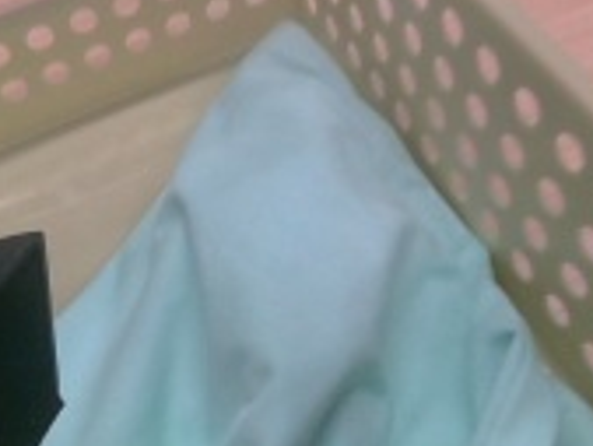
Operator: Camera distance of pixel (552,279), in cm?
Robot: Pixel (552,279) sits about 19 cm away.
Operator: Which is the closer of the two, pixel (110,71) or pixel (349,444)?
Robot: Pretty sure it's pixel (349,444).
Operator: Check whether the distance from the camera to the basket at (503,135) is below 26 cm.
Robot: yep
Operator: Checking: how far is pixel (510,89) from my camera right now, in cm?
Robot: I'd estimate 18 cm.
Operator: So which is further, pixel (8,366) or pixel (429,142)?
Robot: The farther one is pixel (429,142).
